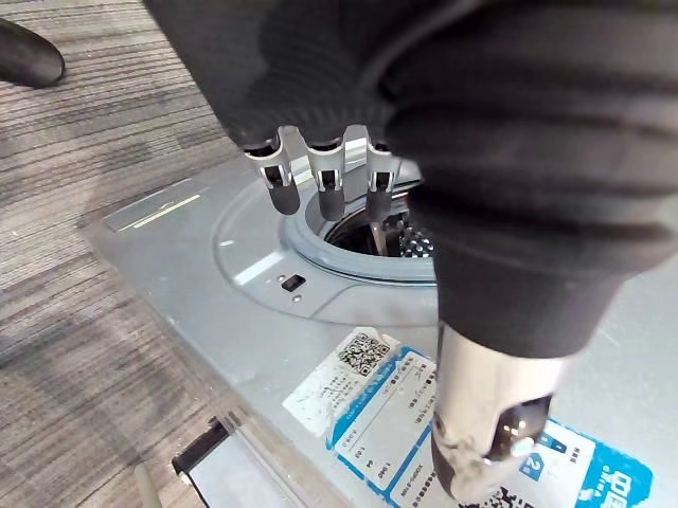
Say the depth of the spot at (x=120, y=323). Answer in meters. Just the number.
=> 0.537
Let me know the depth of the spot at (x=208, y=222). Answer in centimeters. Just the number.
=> 37.0
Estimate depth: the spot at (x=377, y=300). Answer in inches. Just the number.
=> 8.4
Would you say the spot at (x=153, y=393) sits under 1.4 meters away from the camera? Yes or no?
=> yes
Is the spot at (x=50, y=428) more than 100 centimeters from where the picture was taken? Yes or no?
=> no
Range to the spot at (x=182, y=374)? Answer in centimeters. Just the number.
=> 63.8
